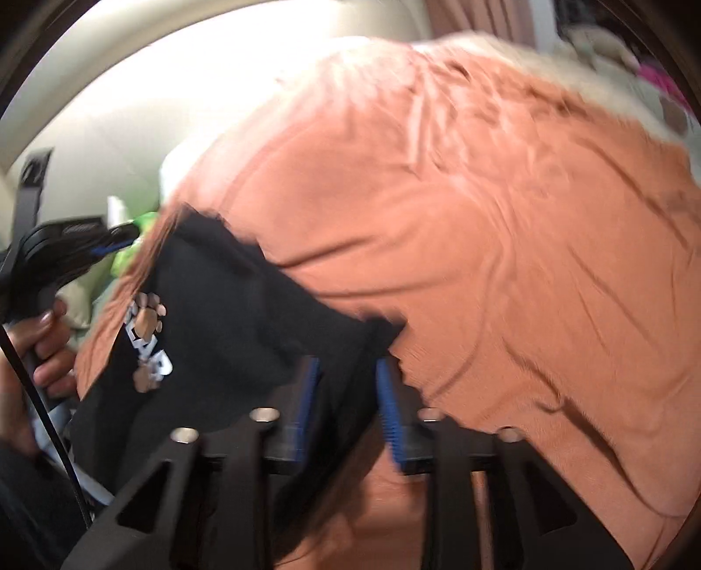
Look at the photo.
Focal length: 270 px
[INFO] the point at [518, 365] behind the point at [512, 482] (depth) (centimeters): 16.0
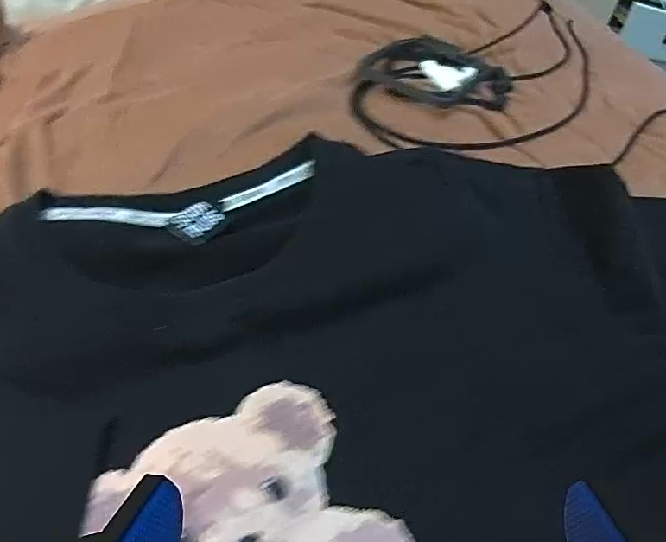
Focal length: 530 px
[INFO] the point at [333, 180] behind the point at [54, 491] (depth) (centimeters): 11.6
